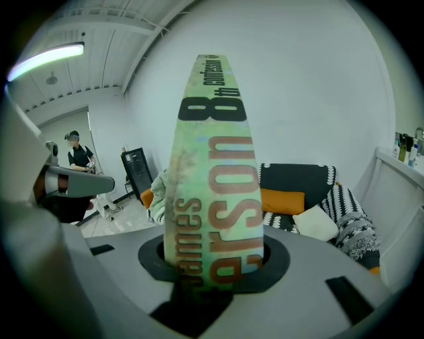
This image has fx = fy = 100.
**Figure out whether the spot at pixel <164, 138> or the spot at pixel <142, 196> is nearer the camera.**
spot at pixel <142, 196>

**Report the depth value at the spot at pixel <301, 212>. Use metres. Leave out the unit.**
0.46

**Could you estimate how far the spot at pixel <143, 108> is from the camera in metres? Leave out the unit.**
1.52

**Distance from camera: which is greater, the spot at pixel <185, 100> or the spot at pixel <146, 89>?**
spot at pixel <146, 89>

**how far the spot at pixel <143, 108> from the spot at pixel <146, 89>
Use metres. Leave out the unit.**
0.36

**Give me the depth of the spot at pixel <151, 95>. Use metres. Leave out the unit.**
1.26

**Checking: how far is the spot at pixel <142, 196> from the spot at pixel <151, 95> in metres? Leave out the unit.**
1.55

